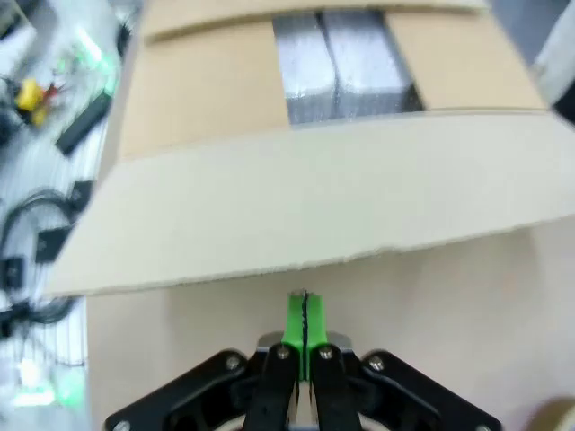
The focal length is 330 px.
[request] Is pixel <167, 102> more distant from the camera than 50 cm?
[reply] No
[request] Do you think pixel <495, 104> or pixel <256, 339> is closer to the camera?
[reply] Pixel <495, 104>
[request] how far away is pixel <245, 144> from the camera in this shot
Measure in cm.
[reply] 19.2 cm
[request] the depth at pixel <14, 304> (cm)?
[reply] 40.6 cm
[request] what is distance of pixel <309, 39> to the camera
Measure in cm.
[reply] 27.6 cm
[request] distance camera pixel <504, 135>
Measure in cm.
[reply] 17.2 cm
